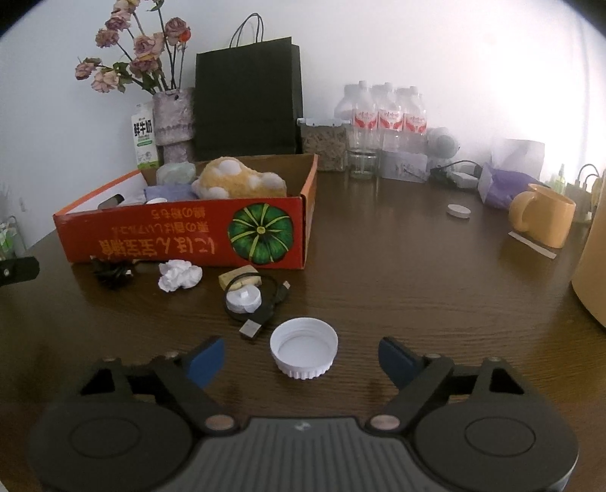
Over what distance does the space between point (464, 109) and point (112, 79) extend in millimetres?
906

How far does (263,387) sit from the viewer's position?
0.16 meters

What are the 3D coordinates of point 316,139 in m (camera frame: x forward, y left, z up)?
(0.581, -0.028, 0.300)

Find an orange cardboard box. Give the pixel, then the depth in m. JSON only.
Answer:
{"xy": [181, 242], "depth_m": 0.257}

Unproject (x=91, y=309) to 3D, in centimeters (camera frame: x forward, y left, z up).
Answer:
(21.7, 20.8, -3.5)

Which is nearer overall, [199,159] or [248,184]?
[248,184]

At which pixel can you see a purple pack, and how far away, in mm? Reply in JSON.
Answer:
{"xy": [503, 186], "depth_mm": 424}

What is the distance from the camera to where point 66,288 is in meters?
0.25

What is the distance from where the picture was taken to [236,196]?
29.1cm

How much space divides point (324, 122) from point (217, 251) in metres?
0.45

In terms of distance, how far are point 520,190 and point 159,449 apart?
617 millimetres

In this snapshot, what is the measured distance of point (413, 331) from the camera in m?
0.20

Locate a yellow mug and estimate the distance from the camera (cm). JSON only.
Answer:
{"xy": [541, 219], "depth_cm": 31.2}

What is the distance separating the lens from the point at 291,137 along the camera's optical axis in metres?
0.58

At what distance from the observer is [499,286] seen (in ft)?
0.78

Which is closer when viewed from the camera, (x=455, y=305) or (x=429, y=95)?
(x=455, y=305)

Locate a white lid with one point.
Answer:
(303, 352)

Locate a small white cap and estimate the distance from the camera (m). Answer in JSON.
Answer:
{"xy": [457, 210], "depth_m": 0.394}

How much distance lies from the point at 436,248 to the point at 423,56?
572 millimetres

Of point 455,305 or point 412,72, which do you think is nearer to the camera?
point 455,305

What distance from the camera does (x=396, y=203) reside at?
1.439 ft

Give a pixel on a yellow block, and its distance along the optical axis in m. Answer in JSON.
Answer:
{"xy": [241, 278], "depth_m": 0.235}

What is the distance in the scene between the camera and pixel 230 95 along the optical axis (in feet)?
1.79
